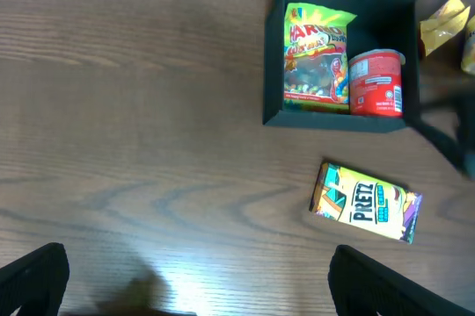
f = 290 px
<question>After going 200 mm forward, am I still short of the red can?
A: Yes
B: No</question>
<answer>A: Yes</answer>
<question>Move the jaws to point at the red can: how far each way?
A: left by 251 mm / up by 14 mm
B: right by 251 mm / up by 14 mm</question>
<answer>B: right by 251 mm / up by 14 mm</answer>
